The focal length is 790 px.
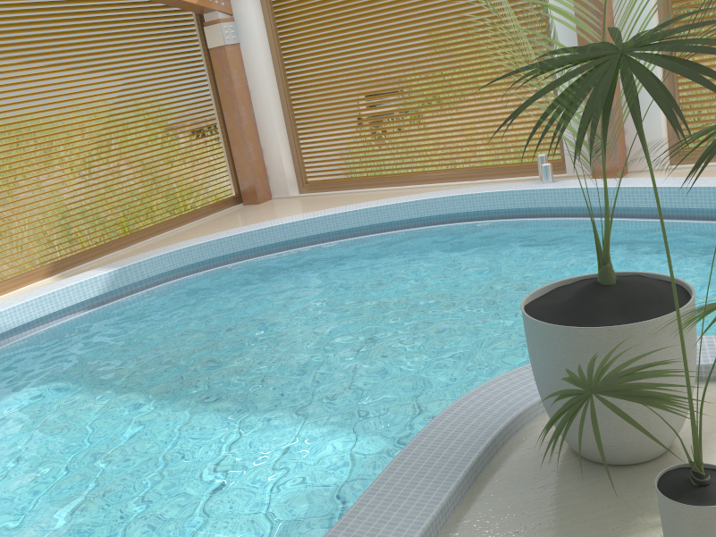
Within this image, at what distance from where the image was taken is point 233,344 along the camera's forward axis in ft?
20.6

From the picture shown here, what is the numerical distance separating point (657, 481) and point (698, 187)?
5278 mm

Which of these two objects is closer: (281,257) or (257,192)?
(281,257)

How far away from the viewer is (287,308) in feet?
22.8

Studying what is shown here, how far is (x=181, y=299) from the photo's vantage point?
7892 millimetres

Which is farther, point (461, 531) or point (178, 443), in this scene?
point (178, 443)

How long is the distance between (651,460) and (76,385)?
14.3 feet

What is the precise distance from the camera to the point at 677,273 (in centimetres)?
599

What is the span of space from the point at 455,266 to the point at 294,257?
219 centimetres

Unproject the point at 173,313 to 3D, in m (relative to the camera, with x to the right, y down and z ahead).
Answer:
(-1.74, 0.42, 7.47)

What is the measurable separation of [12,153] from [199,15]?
19.9ft

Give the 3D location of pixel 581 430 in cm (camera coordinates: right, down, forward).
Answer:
(63, 45, 224)

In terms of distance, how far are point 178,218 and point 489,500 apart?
26.7ft

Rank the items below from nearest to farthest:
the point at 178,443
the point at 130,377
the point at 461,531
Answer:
the point at 461,531
the point at 178,443
the point at 130,377

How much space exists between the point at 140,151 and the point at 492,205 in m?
9.11

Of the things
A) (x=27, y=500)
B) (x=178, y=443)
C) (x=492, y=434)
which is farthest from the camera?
(x=178, y=443)

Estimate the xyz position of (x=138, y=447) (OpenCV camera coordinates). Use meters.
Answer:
(-1.32, 1.08, 4.74)

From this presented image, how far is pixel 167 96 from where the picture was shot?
15468mm

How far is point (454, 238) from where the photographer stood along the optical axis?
8292 millimetres

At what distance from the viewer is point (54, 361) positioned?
263 inches

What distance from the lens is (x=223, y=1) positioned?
1057 centimetres

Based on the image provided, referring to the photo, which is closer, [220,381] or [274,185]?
[220,381]

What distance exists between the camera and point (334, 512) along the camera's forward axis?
368 centimetres
